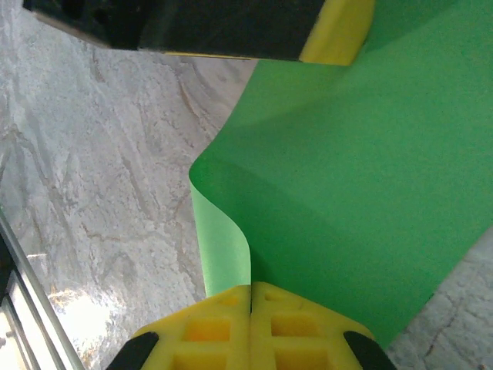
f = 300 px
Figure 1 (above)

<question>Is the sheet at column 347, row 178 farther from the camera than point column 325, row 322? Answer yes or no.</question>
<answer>Yes.</answer>
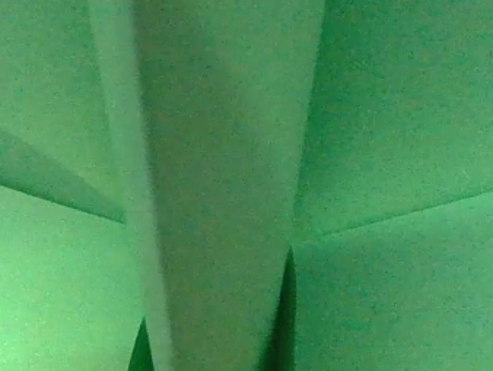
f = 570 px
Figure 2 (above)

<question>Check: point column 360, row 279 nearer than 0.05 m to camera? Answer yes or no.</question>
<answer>No.</answer>
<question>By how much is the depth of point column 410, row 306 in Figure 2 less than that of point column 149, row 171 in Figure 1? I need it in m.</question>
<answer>0.078</answer>
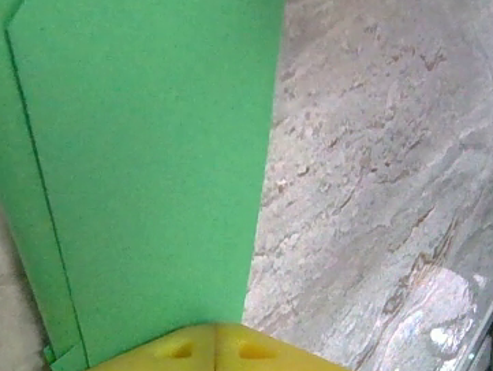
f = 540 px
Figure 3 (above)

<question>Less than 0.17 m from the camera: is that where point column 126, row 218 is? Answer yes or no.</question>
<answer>Yes.</answer>
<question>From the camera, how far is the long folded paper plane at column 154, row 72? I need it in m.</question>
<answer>0.070</answer>
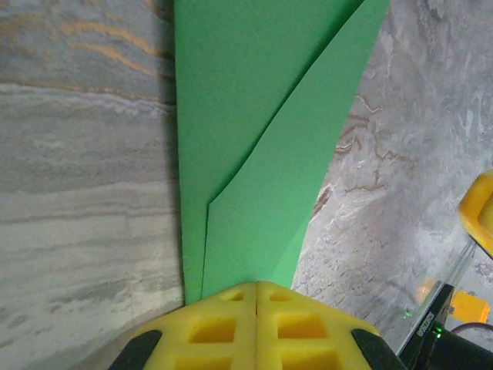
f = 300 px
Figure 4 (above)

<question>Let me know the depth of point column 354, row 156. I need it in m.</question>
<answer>0.124</answer>
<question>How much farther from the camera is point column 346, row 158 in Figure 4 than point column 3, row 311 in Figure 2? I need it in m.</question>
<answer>0.033</answer>
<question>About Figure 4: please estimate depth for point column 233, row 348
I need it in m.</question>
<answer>0.057</answer>
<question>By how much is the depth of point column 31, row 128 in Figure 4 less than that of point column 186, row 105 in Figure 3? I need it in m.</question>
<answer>0.031</answer>
